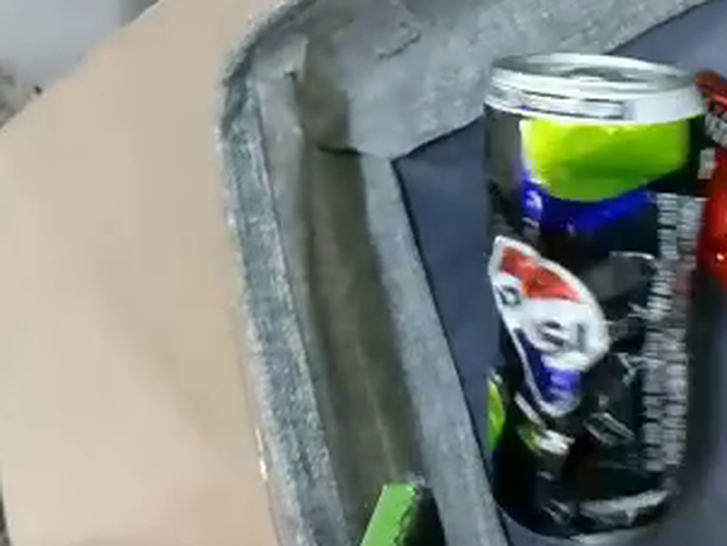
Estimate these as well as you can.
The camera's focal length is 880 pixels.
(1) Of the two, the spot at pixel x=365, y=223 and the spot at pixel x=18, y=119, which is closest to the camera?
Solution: The spot at pixel x=365, y=223
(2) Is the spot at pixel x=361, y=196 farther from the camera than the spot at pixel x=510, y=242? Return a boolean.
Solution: True
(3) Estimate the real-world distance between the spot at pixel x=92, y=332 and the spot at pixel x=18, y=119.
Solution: 16.7 cm
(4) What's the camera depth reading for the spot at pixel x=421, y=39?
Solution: 30.6 cm
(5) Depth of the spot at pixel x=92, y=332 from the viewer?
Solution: 44.2 cm
